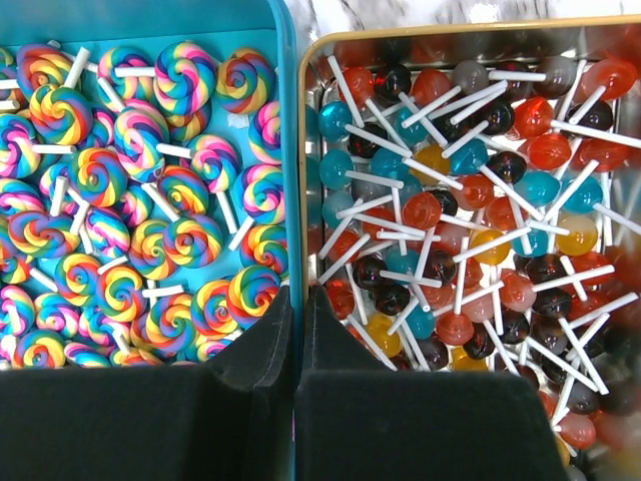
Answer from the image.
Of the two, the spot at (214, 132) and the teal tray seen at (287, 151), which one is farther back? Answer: the spot at (214, 132)
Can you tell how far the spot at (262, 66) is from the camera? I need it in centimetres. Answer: 15.1 centimeters
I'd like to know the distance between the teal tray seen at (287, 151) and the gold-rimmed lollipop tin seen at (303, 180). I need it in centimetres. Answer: 1.5 centimeters
